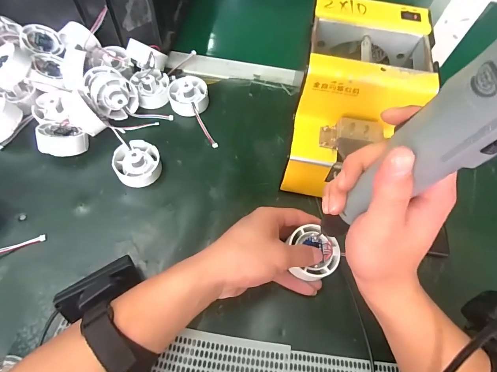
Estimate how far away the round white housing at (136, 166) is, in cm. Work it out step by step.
Edges: (111, 163), (162, 163)
Real size ≈ 6.2 cm
Apparent size = 162 − 111 = 51 px
Focal length ≈ 310 px
Distance from the camera = focal length × real size ÷ apparent size = 310 × 6.2 ÷ 51 = 37.7 cm
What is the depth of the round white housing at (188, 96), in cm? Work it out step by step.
Edges: (168, 96), (208, 96)
Real size ≈ 5.7 cm
Apparent size = 208 − 168 = 40 px
Distance from the camera = focal length × real size ÷ apparent size = 310 × 5.7 ÷ 40 = 44.2 cm
